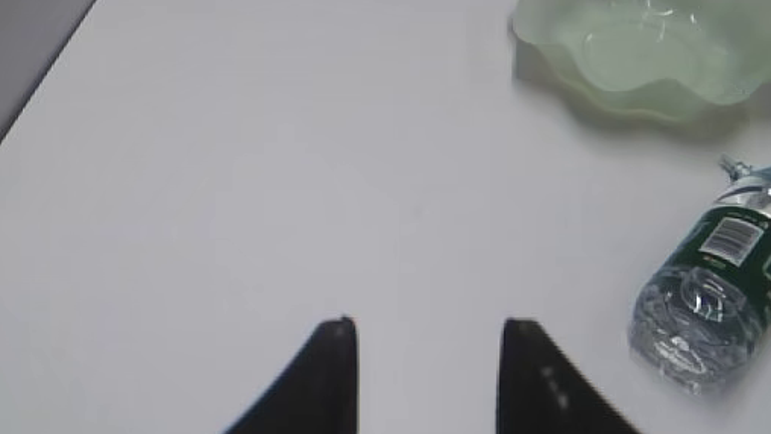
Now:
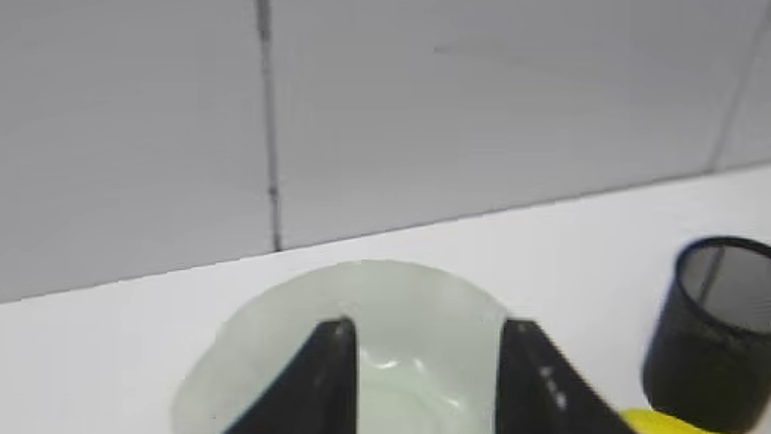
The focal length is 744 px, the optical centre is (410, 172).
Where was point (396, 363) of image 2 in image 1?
[674, 13]
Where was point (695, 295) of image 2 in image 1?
out of view
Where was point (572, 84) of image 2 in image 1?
out of view
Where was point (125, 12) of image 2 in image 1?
out of view
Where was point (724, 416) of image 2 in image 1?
out of view
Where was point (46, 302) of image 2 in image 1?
out of view
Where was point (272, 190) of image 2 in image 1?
out of view
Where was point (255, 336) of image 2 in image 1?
out of view
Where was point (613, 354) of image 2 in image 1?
out of view
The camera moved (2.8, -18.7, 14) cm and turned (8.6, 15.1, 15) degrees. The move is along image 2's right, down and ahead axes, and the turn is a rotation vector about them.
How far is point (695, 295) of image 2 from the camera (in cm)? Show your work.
Match in image 1: out of view, so can't triangulate
Depth by eye ≈ 48.3 cm
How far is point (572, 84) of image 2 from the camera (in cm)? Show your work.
Match in image 1: out of view, so can't triangulate
Depth by eye ≈ 58.0 cm
